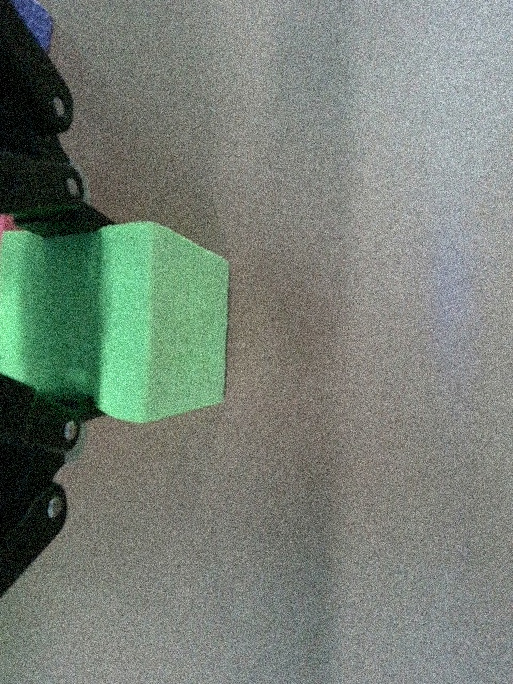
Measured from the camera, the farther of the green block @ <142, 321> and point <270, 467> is point <270, 467>.
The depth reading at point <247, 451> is 17.4 centimeters.
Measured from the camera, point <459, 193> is 14.8 centimeters away.
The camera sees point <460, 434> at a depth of 14.8 centimeters.
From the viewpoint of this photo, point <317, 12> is 16.5 centimeters away.
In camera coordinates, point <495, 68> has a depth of 14.5 centimeters.
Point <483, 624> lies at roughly 14.6 centimeters from the camera.
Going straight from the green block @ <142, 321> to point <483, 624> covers 15.8 centimeters.
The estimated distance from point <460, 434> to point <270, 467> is 7.3 centimeters.
